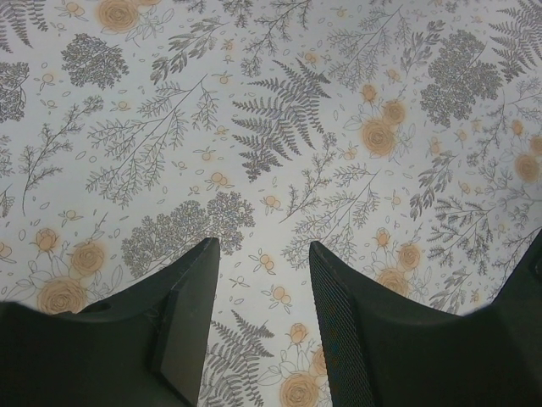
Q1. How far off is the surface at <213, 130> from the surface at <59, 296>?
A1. 21.1 cm.

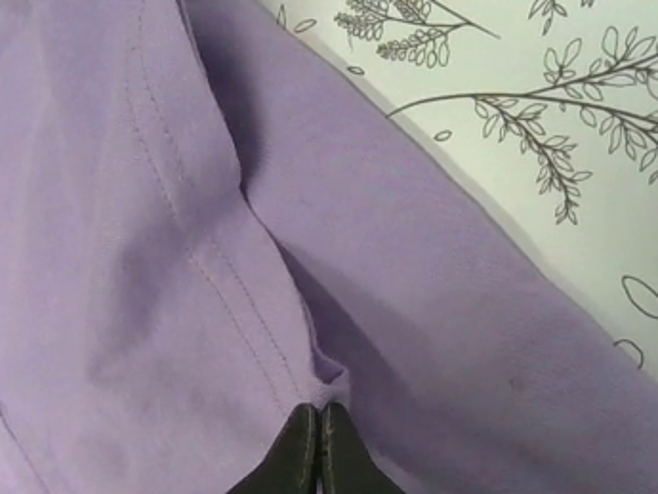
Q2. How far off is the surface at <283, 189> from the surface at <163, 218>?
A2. 3.4 cm.

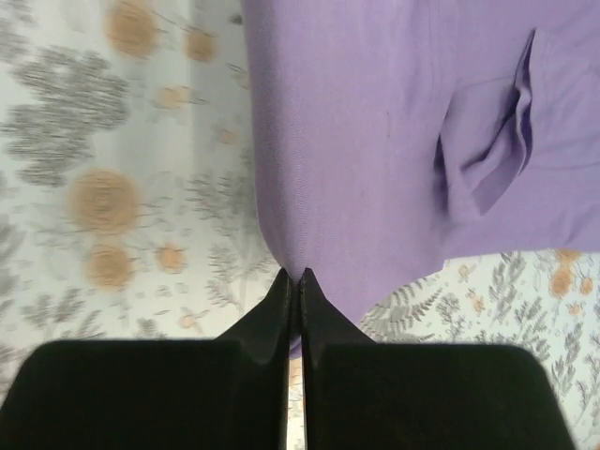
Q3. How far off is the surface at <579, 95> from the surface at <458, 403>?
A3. 38.4 cm.

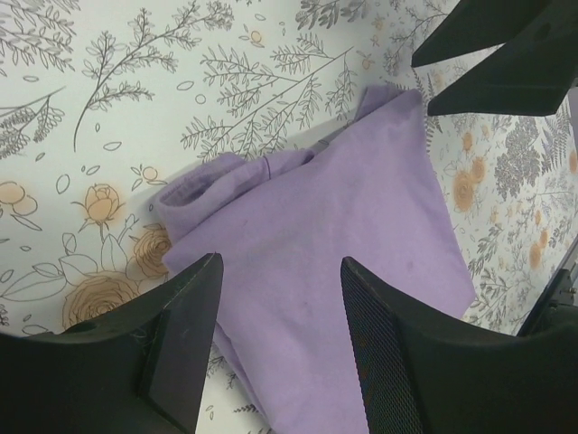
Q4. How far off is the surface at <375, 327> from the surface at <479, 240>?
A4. 37.9 cm.

